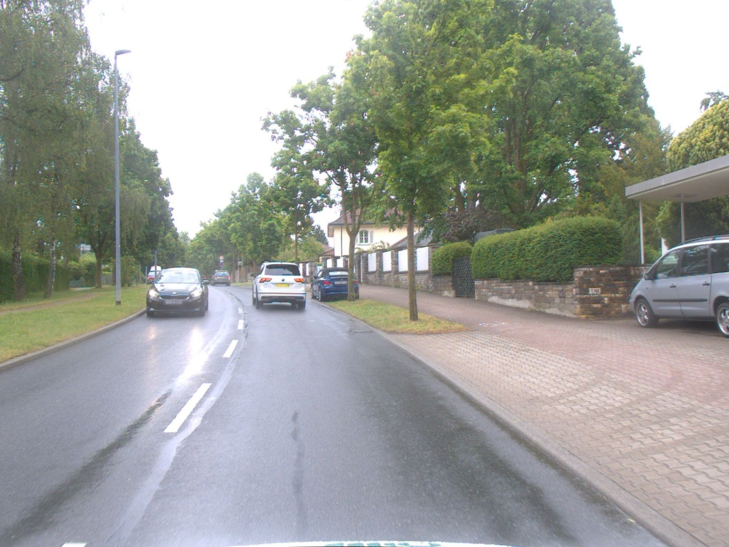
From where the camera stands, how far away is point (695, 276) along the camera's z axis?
46.8 feet

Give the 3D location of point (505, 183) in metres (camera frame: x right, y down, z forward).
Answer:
(6.44, -3.91, 33.81)

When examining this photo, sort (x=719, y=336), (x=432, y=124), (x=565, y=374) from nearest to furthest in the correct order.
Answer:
(x=565, y=374), (x=719, y=336), (x=432, y=124)

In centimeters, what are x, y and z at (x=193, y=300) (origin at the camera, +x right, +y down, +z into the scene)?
(-547, 82, 2338)

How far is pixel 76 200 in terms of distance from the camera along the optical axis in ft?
144

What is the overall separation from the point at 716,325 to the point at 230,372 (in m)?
9.71

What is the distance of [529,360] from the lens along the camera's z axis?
36.9ft

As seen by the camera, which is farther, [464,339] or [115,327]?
[115,327]

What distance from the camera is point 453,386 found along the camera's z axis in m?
9.62

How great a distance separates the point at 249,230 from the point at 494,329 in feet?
165

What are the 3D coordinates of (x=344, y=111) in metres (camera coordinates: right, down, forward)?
(-0.48, -3.61, 17.16)

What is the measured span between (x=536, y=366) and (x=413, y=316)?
8317 mm

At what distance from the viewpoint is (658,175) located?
711 inches

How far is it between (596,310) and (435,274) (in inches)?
567

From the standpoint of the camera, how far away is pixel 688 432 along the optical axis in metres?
6.41

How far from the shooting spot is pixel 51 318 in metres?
19.0

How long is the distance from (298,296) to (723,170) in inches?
571

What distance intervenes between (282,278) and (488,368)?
51.8ft

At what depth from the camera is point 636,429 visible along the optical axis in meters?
6.61

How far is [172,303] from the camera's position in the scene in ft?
76.2

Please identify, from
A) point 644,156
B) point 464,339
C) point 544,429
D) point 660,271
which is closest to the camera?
point 544,429

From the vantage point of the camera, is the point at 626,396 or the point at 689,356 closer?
the point at 626,396

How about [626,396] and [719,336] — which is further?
[719,336]
